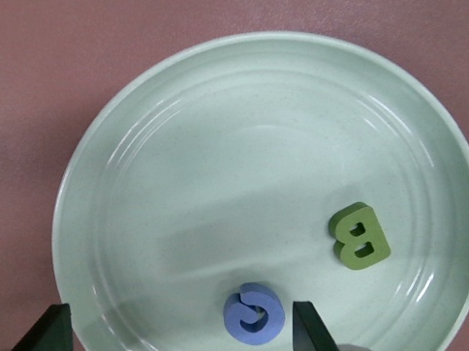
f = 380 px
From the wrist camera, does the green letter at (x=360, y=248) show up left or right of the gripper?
right
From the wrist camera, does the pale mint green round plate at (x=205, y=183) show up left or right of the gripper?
right
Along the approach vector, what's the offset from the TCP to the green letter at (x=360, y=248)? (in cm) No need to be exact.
3 centimeters
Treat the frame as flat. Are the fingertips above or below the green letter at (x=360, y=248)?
below
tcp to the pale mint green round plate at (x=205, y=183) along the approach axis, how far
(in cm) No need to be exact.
3 centimeters
